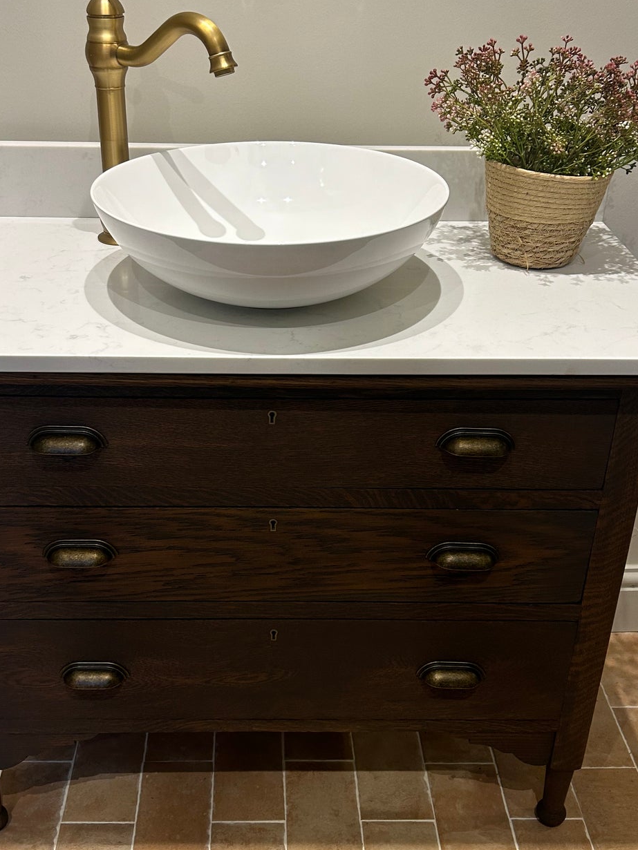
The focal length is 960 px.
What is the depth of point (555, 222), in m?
1.287
